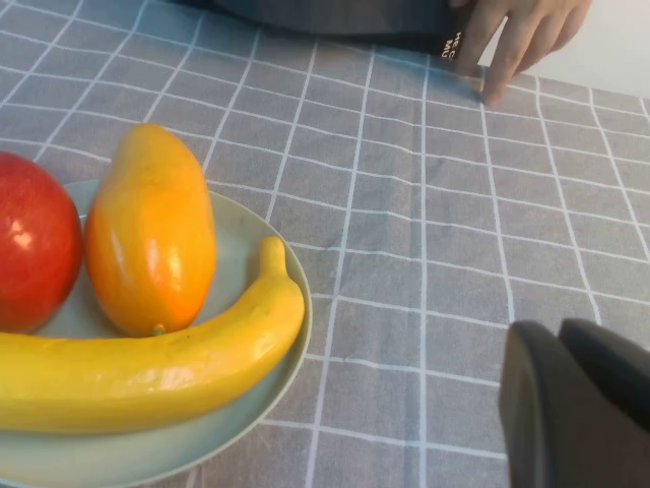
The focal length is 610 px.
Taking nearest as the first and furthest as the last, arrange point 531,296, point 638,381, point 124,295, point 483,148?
point 638,381 → point 124,295 → point 531,296 → point 483,148

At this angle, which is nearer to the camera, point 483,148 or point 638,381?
point 638,381

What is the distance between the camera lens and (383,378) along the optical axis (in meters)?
0.30

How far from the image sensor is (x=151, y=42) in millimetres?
491

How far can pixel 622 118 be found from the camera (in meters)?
0.53

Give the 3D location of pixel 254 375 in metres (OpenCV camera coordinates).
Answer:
(-0.027, 0.054, 0.265)

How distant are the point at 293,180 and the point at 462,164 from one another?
0.425 feet

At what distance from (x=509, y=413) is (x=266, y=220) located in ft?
0.87

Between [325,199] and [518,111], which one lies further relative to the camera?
[518,111]

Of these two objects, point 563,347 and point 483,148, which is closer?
point 563,347

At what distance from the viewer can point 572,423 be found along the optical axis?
0.261ft

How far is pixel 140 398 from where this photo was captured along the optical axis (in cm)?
24.0

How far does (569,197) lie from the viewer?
1.417 feet

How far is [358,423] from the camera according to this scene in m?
0.28

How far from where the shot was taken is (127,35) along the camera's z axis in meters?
0.49

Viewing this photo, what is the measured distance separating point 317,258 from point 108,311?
12.2cm

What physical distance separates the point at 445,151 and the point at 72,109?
0.859ft

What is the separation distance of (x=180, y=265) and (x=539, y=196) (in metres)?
0.27

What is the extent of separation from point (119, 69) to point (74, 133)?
86 mm

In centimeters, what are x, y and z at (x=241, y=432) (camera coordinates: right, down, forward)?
(-3.1, 7.6, 25.5)

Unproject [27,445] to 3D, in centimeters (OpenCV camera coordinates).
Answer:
(-11.5, 7.8, 24.6)

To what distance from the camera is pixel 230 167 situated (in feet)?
1.30

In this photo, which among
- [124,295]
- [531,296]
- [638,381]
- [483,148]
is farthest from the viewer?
[483,148]
